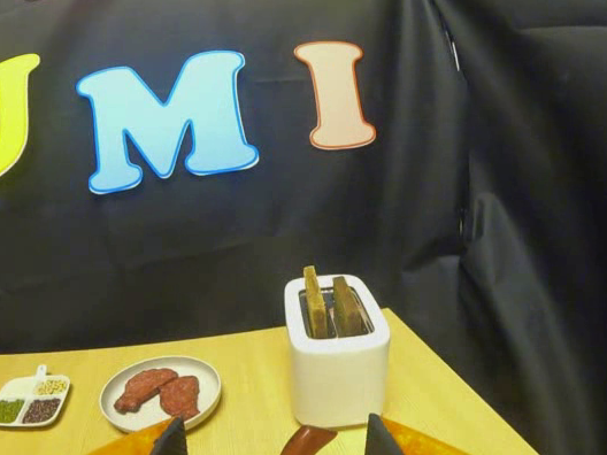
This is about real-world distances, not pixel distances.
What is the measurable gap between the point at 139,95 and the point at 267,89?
28.3 cm

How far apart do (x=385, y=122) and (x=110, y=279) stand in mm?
783

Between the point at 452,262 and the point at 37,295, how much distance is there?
1.035 metres

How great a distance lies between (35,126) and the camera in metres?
0.624

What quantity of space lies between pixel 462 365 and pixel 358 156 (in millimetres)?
688

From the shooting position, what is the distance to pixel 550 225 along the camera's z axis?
2.347 ft

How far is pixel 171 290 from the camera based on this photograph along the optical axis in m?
0.764

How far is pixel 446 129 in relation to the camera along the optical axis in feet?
2.963

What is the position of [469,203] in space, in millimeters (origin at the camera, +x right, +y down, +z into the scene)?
(446, -82, 926)

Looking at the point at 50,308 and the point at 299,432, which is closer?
the point at 299,432

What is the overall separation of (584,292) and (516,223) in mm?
259

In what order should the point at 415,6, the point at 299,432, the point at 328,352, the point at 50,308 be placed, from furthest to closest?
the point at 415,6 → the point at 50,308 → the point at 328,352 → the point at 299,432

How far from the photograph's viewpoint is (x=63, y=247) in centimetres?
67.8

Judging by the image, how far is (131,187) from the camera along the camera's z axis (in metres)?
0.717

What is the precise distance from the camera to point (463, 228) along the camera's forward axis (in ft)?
3.071

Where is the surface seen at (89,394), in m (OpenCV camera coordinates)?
(-0.378, 0.325, 0.509)

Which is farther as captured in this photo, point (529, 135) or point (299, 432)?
point (529, 135)

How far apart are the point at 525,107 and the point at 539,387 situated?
0.747 m

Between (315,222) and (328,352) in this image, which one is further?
(315,222)

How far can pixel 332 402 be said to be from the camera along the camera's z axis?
41.9 cm

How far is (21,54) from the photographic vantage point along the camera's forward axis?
1.899 feet

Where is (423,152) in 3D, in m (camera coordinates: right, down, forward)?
(0.312, -0.227, 0.913)

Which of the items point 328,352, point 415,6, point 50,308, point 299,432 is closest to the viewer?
point 299,432
